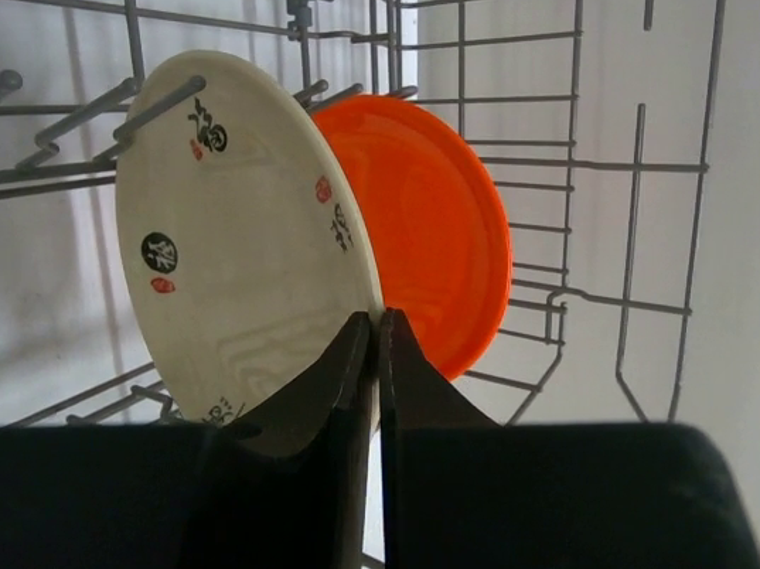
To slide the cream plate seen at (246, 254) away from the centre of the photo, which side of it should you push on, right or left? Answer: Right.
Nudging the cream plate seen at (246, 254) so it sits further from the image's vertical centre line means moving it which way, left or right? Answer: Left.
